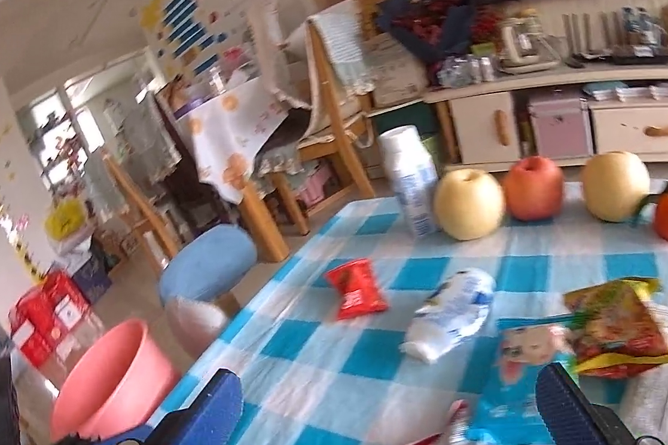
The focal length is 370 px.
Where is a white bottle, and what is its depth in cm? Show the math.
Pixel: (408, 164)
Endpoints: (393, 188), (435, 170)
Span in pixels = √((435 - 393)² + (188 - 170)²) = 46 px
Real span ≈ 5.5 cm
Depth = focal length · real span / span in pixels = 370 · 5.5 / 46 = 44.2 cm
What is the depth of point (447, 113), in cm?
139.4
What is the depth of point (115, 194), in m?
1.46
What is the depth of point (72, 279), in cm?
218.9
